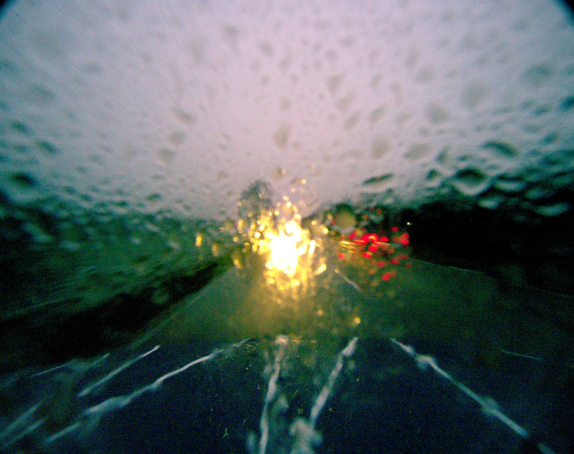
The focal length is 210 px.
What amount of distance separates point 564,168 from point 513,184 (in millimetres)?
2097

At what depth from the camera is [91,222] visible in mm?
4823

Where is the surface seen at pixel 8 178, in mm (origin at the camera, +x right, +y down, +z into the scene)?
(-4757, -826, 3600)

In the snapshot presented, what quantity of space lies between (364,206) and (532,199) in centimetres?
2638

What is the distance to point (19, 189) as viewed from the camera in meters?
4.32

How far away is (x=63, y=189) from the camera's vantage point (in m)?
4.92

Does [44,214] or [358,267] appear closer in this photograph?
[44,214]

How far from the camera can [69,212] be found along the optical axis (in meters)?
4.73

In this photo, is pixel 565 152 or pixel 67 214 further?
pixel 565 152

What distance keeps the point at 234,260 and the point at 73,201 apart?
24.0 ft

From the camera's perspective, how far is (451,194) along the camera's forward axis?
14871mm

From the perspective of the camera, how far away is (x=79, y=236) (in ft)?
16.1

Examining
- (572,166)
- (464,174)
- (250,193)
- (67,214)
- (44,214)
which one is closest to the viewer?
(44,214)

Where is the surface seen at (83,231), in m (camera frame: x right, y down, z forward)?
(-5.02, 0.10, 5.19)

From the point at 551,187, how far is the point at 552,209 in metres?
2.11

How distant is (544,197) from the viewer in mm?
8260

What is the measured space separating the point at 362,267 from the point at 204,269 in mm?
6448

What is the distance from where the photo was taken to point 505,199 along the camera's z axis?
9.62 m

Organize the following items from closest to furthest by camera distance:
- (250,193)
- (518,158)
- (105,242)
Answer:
1. (518,158)
2. (250,193)
3. (105,242)

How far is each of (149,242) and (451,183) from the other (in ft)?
236

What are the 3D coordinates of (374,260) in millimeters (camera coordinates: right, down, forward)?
(3133, 1204, 7604)

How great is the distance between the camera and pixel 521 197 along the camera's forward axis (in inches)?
357
